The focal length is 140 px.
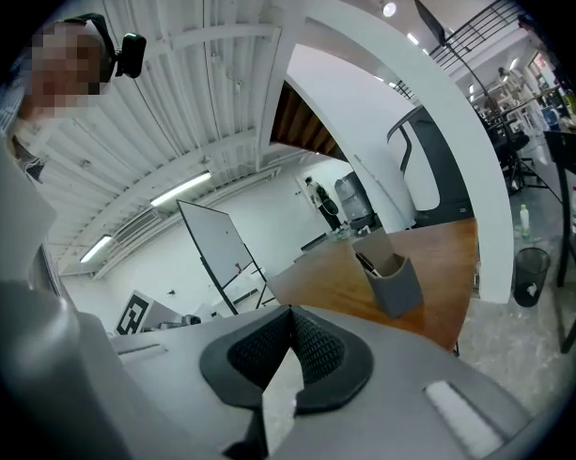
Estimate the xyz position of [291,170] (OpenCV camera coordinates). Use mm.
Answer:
(109, -1826, 4163)

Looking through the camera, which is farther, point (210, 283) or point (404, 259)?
point (210, 283)

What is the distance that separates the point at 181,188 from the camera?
2.111 metres

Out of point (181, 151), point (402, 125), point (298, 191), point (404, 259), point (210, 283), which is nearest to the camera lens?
point (404, 259)

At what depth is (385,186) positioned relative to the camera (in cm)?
117.2

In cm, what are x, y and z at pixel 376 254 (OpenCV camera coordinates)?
(18.6, 5.2, 26.8)

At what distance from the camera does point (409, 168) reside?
3.229 feet

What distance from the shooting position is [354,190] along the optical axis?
2412 mm

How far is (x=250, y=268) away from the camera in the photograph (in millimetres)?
3451

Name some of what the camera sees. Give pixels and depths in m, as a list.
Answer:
- pen (368, 263): 0.268 m

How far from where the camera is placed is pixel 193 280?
3081 millimetres

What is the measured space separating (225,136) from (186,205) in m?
1.652

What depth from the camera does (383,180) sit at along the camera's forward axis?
3.900ft

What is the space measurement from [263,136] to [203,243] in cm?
211.3

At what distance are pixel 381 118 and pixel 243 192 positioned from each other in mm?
3416

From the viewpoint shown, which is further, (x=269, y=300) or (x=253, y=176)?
(x=253, y=176)

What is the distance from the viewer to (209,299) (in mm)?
3079

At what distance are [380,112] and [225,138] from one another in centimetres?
247.3
